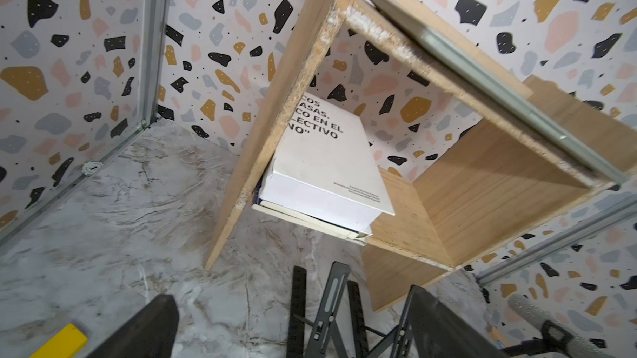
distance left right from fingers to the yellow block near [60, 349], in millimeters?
Left by 282 mm.
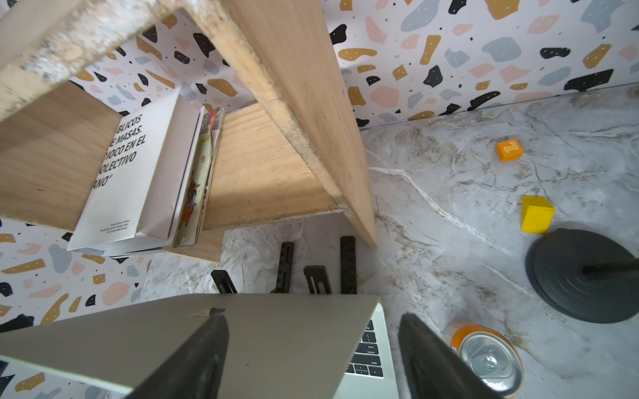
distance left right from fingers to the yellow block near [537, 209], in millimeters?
Right by 331 mm.
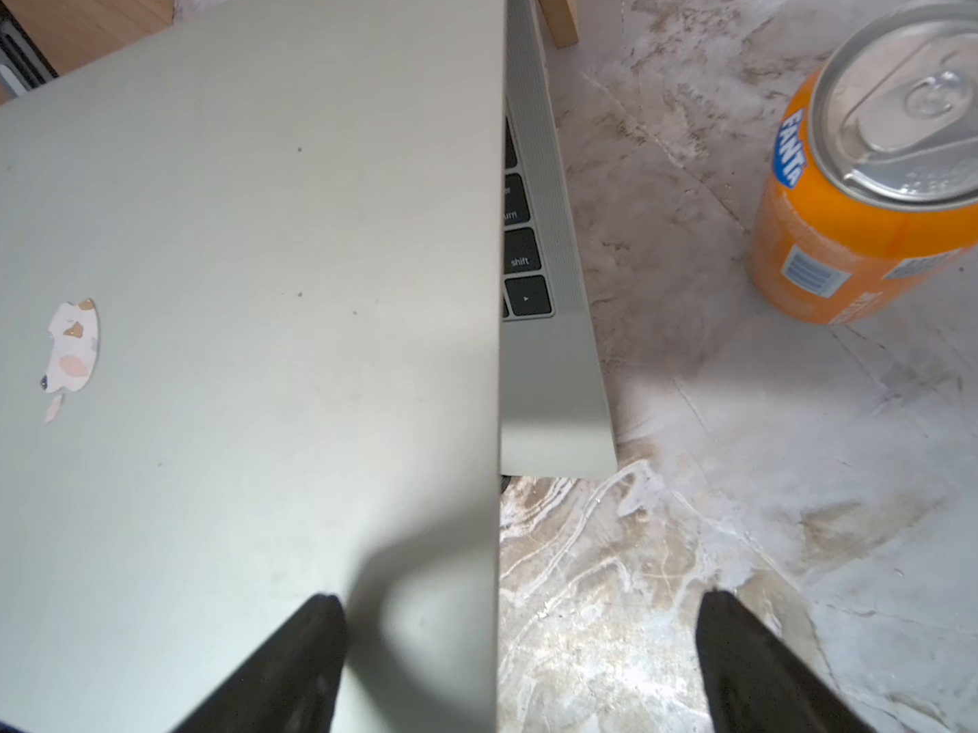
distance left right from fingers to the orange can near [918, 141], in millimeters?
Right by 99 mm.
